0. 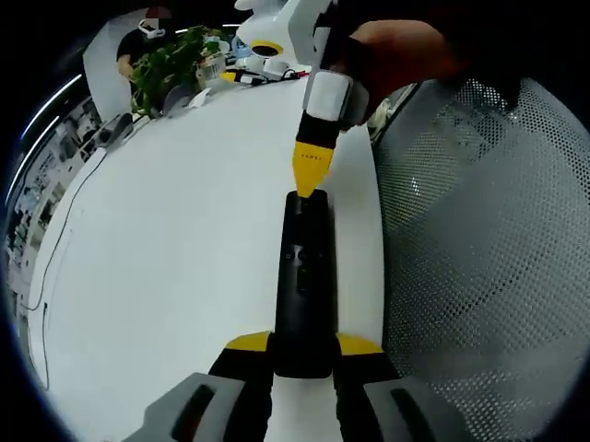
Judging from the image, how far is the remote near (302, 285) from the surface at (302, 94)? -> Roughly 42.0 cm in a straight line.
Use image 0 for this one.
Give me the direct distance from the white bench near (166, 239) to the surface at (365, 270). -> They're about 19.1 cm apart.
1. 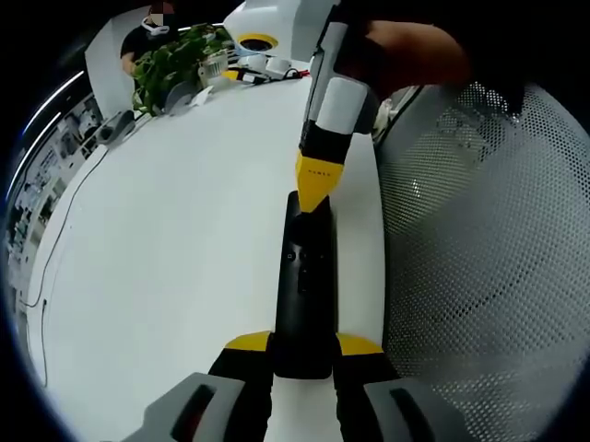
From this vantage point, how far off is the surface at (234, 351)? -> Somewhere near 7.9 cm.
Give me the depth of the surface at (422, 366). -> It's 9.7 cm away.
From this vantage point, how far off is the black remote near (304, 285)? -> 12.8 cm or so.
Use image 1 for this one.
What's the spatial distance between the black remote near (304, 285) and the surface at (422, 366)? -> Around 10.9 cm, point to point.
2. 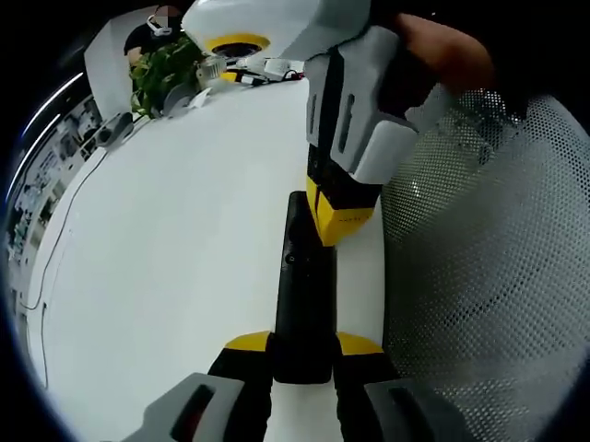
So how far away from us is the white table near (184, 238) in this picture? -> That's 16.3 cm.
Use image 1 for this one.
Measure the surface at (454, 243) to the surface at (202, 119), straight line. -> The distance is about 45.3 cm.
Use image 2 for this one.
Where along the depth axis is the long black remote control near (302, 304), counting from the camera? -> 12.4 cm or so.
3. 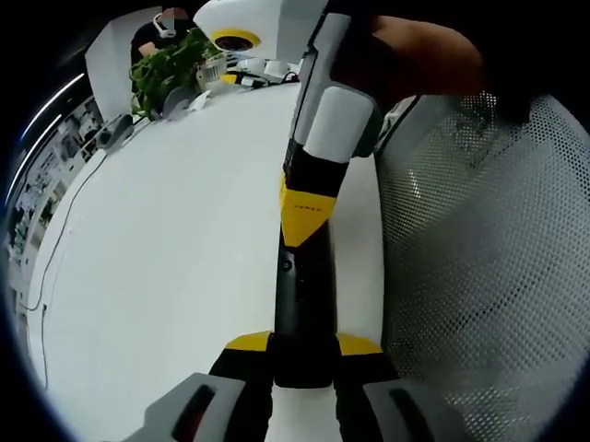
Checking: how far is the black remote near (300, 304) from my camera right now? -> About 11.2 cm from the camera.
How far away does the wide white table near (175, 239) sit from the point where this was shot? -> I'd say 16.5 cm.
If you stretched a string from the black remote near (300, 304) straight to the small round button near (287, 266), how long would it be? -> Close to 2.6 cm.
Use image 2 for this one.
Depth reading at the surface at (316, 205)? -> It's roughly 13.1 cm from the lens.
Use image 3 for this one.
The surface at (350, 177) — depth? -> Maybe 20.4 cm.
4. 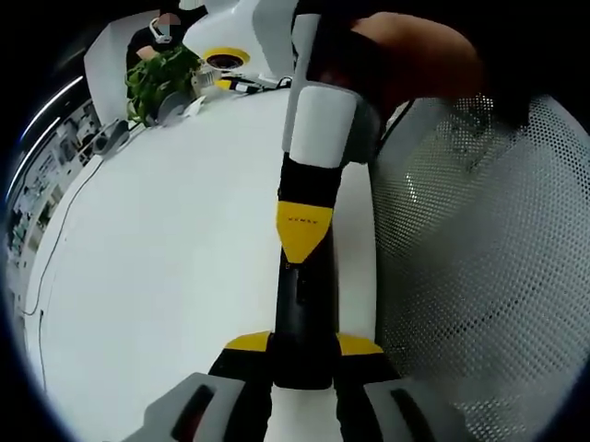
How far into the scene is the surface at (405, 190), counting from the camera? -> I'd say 16.3 cm.
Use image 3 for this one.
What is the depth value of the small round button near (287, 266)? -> Estimated at 12.3 cm.
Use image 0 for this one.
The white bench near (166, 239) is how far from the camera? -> Approximately 16.3 cm.
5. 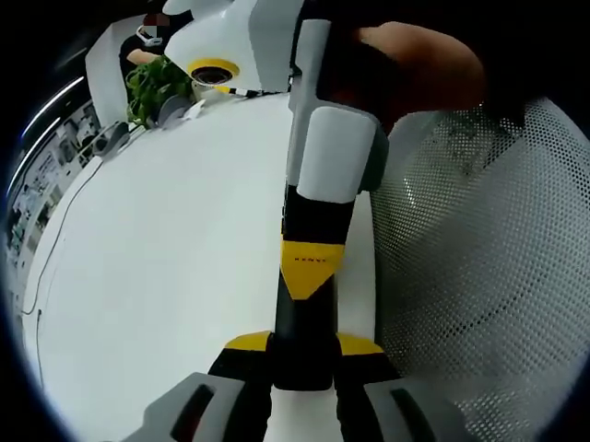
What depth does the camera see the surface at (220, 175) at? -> Estimated at 22.4 cm.
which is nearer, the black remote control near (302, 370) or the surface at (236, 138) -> The black remote control near (302, 370) is closer.
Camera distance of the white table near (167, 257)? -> It's roughly 15.5 cm from the lens.
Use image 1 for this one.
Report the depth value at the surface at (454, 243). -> It's about 10.9 cm away.
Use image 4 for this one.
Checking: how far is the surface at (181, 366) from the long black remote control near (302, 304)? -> Best guess: 11.2 cm.
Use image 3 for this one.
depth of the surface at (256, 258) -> Roughly 15.4 cm.
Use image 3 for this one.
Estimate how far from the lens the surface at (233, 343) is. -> It's 8.6 cm away.
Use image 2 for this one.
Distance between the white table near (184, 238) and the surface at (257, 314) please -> 10.3 cm or so.
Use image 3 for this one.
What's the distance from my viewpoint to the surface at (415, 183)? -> Estimated at 16.0 cm.
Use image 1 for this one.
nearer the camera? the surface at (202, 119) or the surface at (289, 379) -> The surface at (289, 379), by the look of it.
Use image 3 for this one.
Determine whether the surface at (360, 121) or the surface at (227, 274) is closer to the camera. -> The surface at (360, 121) is closer.
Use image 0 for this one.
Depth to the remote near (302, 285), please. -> The camera is 11.6 cm from the remote near (302, 285).
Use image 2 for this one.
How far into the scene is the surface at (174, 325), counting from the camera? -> I'd estimate 12.0 cm.
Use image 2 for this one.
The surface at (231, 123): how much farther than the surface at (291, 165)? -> Around 7.3 cm, I think.
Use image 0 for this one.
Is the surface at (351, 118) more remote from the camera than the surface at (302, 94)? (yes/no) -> no
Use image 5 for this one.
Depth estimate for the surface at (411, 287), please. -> The surface at (411, 287) sits about 12.9 cm away.
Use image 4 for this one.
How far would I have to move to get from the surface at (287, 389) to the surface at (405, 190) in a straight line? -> It comes to 19.1 cm.
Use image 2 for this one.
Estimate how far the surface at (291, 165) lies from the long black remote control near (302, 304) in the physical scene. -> Around 15.4 cm, point to point.
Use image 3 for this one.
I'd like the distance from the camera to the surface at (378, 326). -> 12.3 cm or so.
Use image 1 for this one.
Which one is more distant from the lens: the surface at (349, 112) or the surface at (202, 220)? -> the surface at (202, 220)
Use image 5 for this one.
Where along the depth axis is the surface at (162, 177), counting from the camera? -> Maybe 23.3 cm.
